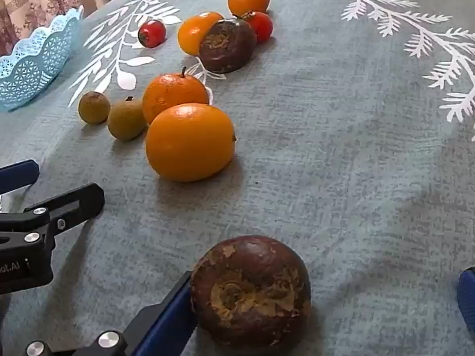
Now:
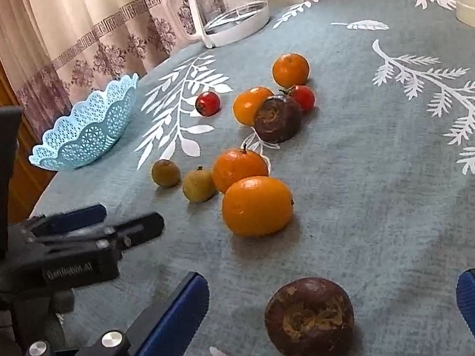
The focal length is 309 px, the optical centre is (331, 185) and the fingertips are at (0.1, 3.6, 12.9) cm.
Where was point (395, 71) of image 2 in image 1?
[368, 8]
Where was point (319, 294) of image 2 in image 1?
[265, 261]
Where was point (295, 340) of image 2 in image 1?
[225, 323]
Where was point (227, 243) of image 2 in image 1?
[152, 188]
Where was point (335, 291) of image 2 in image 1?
[288, 260]
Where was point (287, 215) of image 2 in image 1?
[227, 155]
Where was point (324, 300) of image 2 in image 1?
[271, 271]
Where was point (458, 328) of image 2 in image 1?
[445, 313]
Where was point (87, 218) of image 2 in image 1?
[16, 177]
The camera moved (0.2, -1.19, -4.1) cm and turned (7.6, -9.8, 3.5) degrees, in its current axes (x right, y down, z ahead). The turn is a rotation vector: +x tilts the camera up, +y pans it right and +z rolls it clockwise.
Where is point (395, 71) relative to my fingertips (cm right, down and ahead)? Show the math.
Match in image 1: (368, 8)
Lens distortion: too large to triangulate
Estimated depth ≈ 29.6 cm
Right of the camera ≈ 6.6 cm
Down from the camera ≈ -11.6 cm
Offset = (right, down, depth) − fingertips = (6.6, -11.6, 29.6) − (0.1, 3.6, 12.9) = (6.5, -15.2, 16.7) cm
If I closed now, would that point be between the fingertips? no
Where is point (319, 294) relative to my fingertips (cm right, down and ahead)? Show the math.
Match in image 1: (265, 261)
Lens distortion: too large to triangulate
Estimated depth ≈ 12.9 cm
Right of the camera ≈ -0.5 cm
Down from the camera ≈ 4.8 cm
Offset = (right, down, depth) − fingertips = (-0.5, 4.8, 12.9) − (0.1, 3.6, 12.9) = (-0.6, 1.2, 0.0) cm
If I closed now, would that point be between the fingertips? maybe
